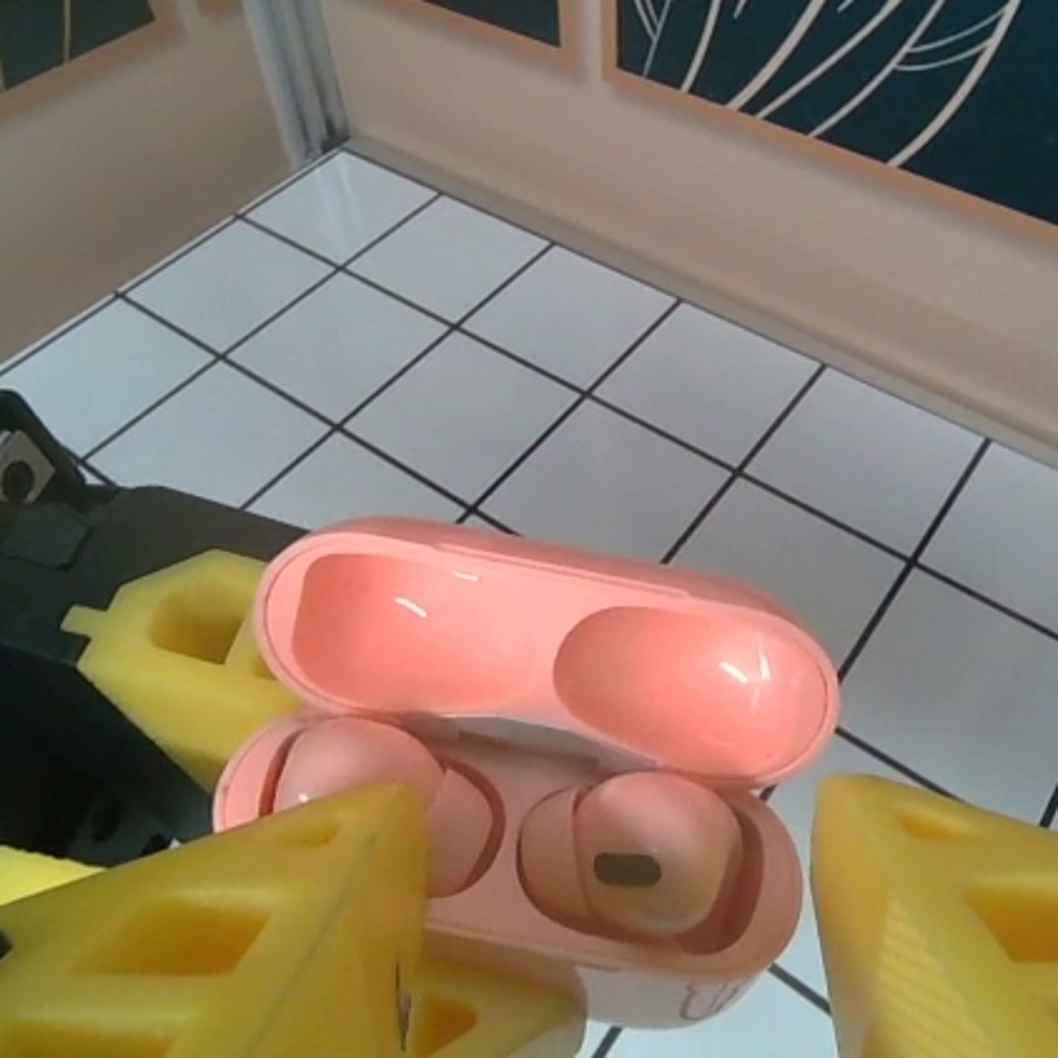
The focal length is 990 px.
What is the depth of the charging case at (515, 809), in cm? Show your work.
Actual span ~ 4.2 cm
Edge pixels: (485, 964), (568, 549)
Span in pixels = sqrt((568 - 485)**2 + (964 - 549)**2) = 423 px
Distance from the camera = focal length * actual span / span in pixels = 990 * 4.2 / 423 = 9.8 cm
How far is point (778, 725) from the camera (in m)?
0.102
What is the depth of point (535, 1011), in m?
0.099
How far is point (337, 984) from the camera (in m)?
0.068
